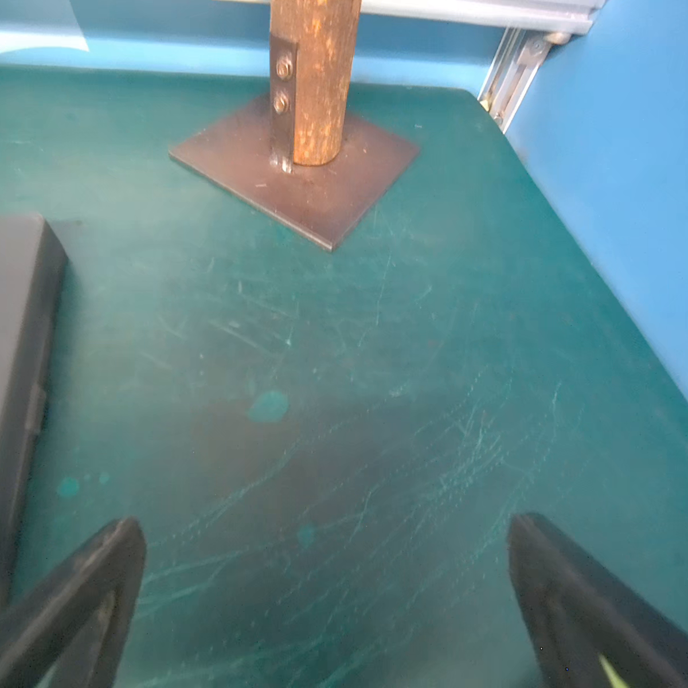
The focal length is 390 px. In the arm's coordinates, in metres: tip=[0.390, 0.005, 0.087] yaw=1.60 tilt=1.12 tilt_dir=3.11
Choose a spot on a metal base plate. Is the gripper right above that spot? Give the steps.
Metal base plate: at (320, 199)
Where the gripper would land: (295, 584)
Gap right in the picture: about 0.007 m
Gap up in the picture: about 0.215 m
Picture right, in the arm's axes = (cos(yaw), sin(yaw)) = (cos(1.60), sin(1.60)) = (-0.029, 1.000)
Picture up, in the arm's axes = (-sin(yaw), cos(yaw)) = (-1.000, -0.029)
Move = gap right * picture right + gap up * picture up = 0.007 * (-0.029, 1.000) + 0.215 * (-1.000, -0.029) = (-0.215, 0.001) m
Target = tip + move = (0.390, 0.005) + (-0.215, 0.001) = (0.175, 0.006) m
Distance to move = sqrt((-0.215)^2 + 0.001^2) = 0.215 m
Lined up (within 0.02 m)? 0.215 >= 0.02, so no
